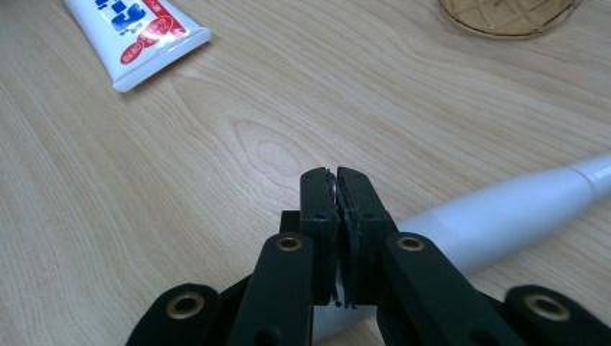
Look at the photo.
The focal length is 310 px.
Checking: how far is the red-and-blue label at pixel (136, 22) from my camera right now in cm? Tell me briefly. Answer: 17.8 cm, roughly.
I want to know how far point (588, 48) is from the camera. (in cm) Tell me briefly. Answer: The depth is 15.7 cm.
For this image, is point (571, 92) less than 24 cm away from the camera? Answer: Yes.
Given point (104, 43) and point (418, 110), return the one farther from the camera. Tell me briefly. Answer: Point (104, 43), it's more distant.
